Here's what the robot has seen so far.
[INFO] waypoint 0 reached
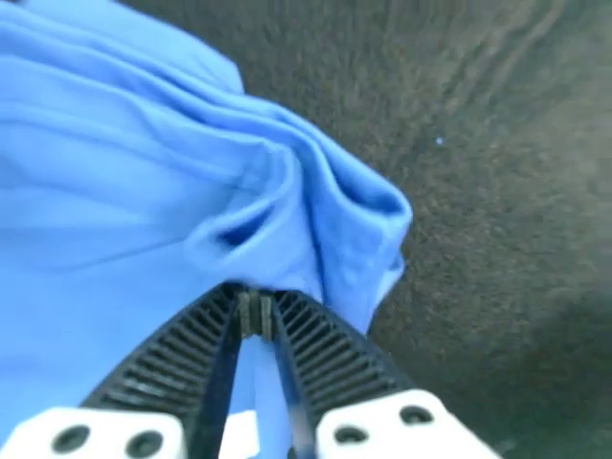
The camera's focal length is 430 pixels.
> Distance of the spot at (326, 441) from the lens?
The camera is 2.8 inches from the spot at (326, 441).
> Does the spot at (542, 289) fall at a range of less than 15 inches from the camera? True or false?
True
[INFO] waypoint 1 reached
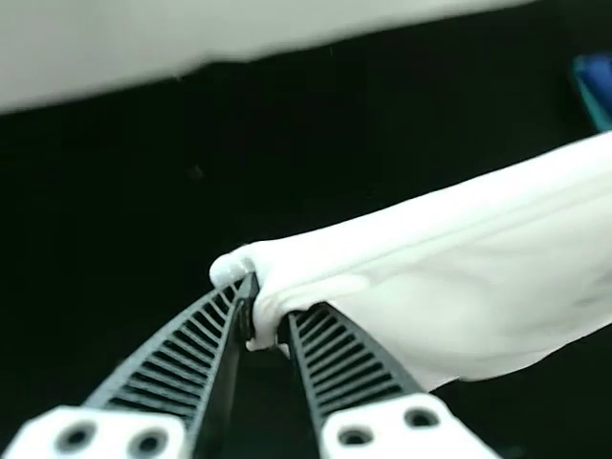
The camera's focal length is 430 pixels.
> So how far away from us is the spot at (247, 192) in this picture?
Estimated at 18.2 inches.
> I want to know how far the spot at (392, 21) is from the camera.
That's 20.0 inches.
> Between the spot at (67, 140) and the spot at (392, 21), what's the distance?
Approximately 16.7 inches.
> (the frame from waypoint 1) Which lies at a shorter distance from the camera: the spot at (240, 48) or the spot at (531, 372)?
The spot at (531, 372), by the look of it.
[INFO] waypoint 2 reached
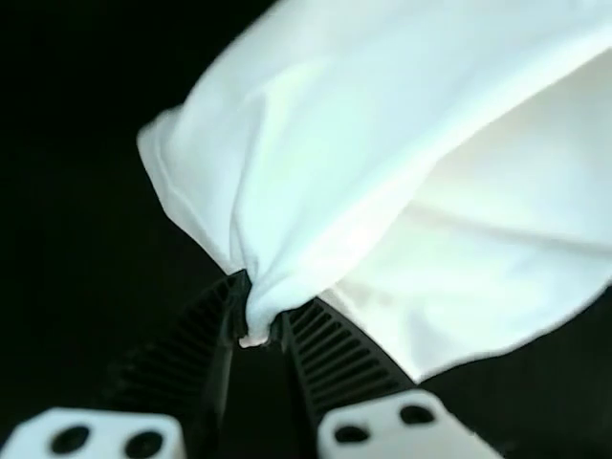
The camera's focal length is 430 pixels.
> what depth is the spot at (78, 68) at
I'd say 5.9 inches.
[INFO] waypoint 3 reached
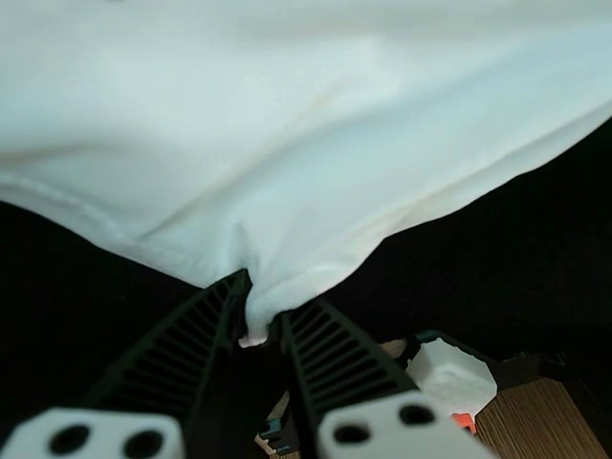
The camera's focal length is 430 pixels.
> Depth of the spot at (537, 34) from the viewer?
Roughly 5.3 inches.
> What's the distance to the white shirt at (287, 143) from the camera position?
5.4 inches, roughly.
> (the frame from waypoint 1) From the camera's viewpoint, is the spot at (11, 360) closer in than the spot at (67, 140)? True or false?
True
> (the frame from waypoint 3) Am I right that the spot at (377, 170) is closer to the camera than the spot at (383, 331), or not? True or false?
True
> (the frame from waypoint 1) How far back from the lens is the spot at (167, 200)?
18.9 inches, roughly.
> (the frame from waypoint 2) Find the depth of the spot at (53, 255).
I'd estimate 7.1 inches.
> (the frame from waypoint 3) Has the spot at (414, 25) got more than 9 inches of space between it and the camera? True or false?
False
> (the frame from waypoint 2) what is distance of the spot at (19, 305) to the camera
The camera is 7.5 inches from the spot at (19, 305).
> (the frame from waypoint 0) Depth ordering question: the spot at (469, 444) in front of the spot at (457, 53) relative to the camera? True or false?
True
